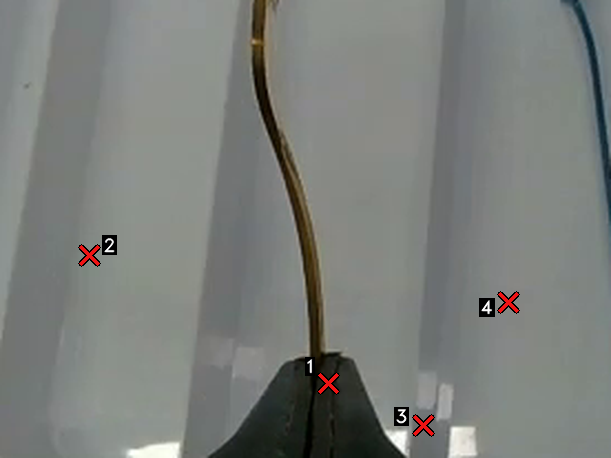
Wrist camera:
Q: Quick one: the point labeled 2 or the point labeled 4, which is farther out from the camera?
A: point labeled 2
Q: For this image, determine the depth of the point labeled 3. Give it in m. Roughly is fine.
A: 0.31
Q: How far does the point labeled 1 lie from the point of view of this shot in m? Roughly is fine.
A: 0.13
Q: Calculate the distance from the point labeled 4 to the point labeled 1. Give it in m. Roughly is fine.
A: 0.19
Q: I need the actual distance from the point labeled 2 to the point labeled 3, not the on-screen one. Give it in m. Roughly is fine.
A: 0.16
